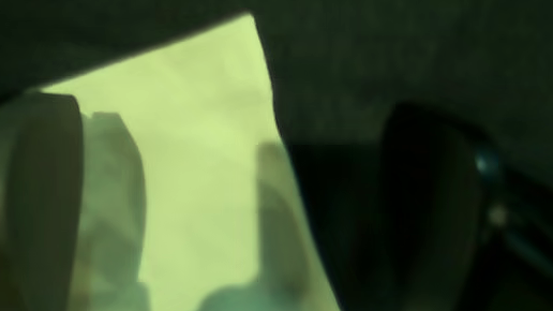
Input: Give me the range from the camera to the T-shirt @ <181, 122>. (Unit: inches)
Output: 5.4 in.
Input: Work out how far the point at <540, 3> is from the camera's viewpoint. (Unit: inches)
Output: It's about 4.9 in away.
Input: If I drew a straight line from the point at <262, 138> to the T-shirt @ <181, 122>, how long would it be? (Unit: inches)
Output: Roughly 0.8 in in a straight line.
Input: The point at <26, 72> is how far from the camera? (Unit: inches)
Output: Somewhere near 5.6 in.
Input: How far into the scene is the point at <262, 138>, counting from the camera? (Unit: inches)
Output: Estimated at 5.3 in.
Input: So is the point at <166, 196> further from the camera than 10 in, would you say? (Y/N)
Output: N
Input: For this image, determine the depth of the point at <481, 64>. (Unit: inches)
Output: Estimated at 5.1 in.
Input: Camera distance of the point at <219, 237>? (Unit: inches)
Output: The depth is 5.5 in.
